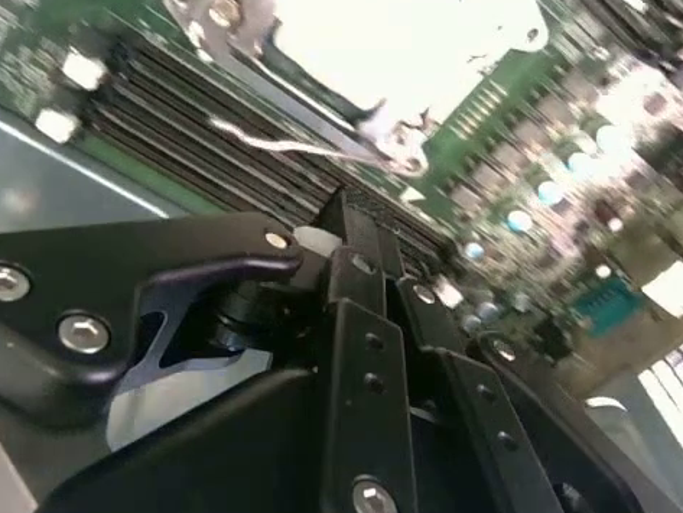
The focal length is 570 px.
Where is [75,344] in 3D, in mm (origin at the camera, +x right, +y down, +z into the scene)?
(-33, 11, 70)

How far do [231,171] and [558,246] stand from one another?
0.13 meters

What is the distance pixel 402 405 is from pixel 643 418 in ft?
0.57

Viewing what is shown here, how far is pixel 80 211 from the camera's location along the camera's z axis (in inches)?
7.38

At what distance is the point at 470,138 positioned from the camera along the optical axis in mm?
204

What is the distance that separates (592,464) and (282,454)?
0.188ft

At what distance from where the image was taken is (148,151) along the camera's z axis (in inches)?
7.68

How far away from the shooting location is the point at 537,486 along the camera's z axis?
0.262ft

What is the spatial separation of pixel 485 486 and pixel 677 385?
17.5cm

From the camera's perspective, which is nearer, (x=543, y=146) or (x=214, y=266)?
(x=214, y=266)

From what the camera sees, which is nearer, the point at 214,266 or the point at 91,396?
the point at 91,396

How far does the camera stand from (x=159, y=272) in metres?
0.09

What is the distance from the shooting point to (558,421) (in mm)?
107

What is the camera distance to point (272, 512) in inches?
2.59

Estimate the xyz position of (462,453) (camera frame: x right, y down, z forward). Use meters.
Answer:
(0.018, 0.029, 0.086)

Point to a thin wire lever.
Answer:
[292, 140]

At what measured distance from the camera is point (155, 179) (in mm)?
202

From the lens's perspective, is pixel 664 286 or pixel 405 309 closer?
pixel 405 309
